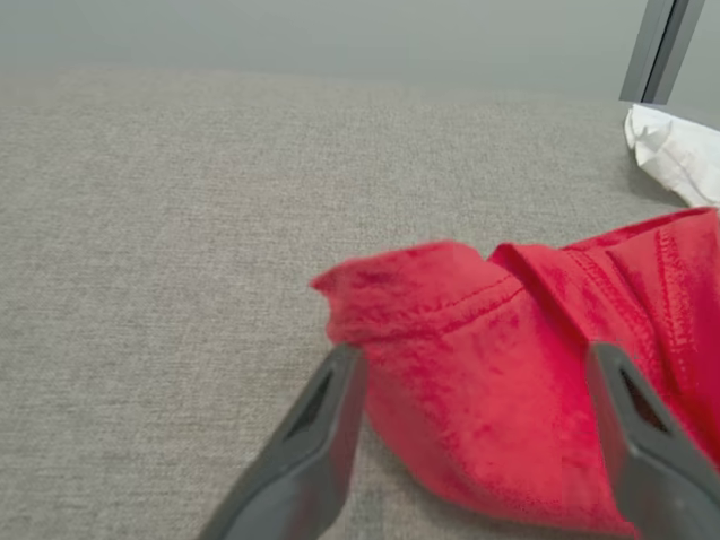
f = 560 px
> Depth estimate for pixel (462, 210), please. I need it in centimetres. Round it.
The camera is 22 centimetres from pixel (462, 210).
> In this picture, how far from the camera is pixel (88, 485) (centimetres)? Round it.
Pixel (88, 485) sits about 14 centimetres away.
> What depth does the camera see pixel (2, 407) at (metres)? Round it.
Close to 0.16 metres.
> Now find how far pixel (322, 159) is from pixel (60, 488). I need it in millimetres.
158 millimetres or so.
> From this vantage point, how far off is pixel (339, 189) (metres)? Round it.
It's roughly 0.24 metres from the lens.
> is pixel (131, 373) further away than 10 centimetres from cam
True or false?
true
